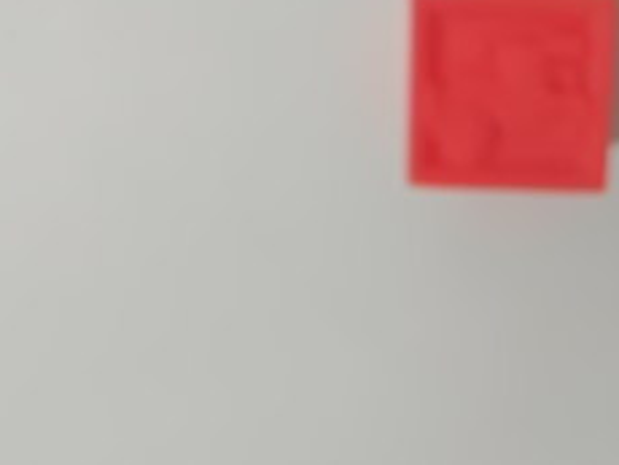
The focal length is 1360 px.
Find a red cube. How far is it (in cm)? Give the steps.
Position in the image: (510, 41)
Endpoints: (411, 74), (613, 82)
Size in pixels = sqrt((613 - 411)^2 + (82 - 74)^2) = 202 px
Actual size ≈ 5.3 cm
Distance = focal length * actual size / size in pixels = 1360 * 5.3 / 202 = 35.7 cm
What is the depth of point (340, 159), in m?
0.413
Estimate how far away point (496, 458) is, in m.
0.440
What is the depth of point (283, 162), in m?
0.413
